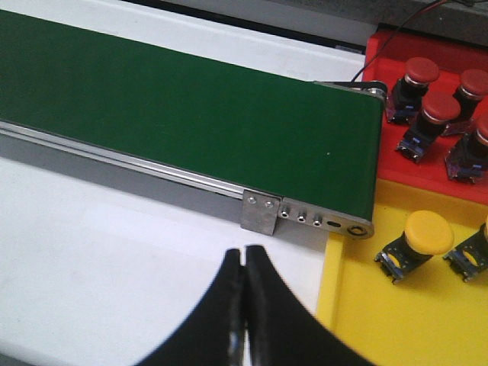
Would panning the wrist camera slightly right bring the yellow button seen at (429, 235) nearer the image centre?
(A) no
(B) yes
(B) yes
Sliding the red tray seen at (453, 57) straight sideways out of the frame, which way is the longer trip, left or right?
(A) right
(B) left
(B) left
